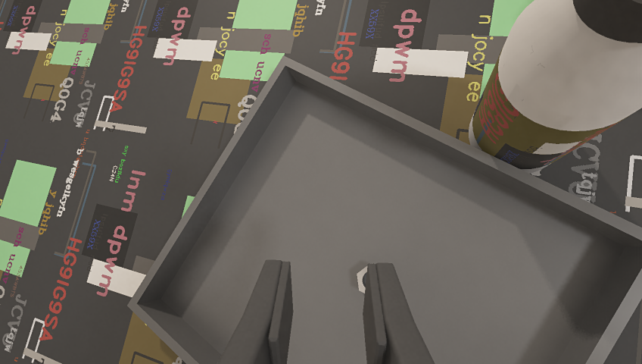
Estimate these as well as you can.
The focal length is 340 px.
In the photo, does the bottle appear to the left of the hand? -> no
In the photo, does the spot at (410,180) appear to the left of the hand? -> no
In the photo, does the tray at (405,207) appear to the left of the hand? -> no
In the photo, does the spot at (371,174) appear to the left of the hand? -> no
